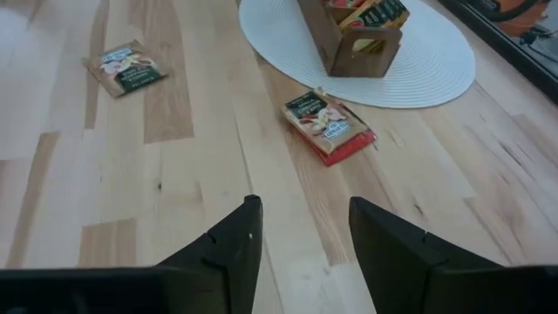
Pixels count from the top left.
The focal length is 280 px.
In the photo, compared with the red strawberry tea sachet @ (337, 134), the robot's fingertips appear lower.
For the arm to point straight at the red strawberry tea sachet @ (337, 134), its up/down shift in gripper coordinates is 2.2 cm down.
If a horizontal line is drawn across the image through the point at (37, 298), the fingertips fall above it.
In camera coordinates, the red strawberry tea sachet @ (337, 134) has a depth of 28.5 cm.
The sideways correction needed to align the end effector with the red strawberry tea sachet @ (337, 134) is 4.8 cm to the right.
